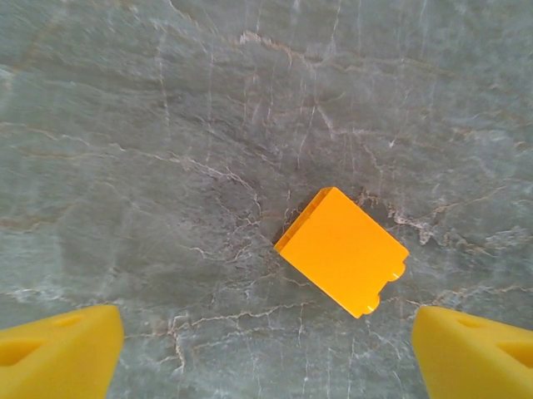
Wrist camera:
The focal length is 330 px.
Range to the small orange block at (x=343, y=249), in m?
0.117 m

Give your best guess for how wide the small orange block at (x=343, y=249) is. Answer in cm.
4.0 cm

